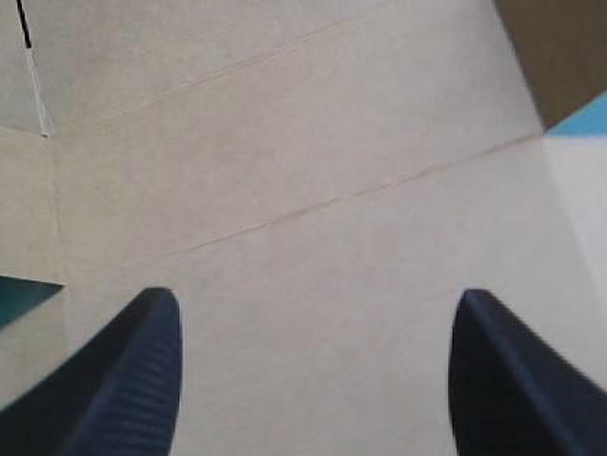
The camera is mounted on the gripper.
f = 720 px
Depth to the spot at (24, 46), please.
roughly 18.4in
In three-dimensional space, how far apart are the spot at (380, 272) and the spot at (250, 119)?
roughly 4.9in
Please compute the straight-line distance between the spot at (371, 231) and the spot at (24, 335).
roughly 7.9in
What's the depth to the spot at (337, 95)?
roughly 17.4in
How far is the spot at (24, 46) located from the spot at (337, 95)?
roughly 8.2in
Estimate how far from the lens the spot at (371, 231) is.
roughly 16.4in
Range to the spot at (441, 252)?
roughly 16.2in
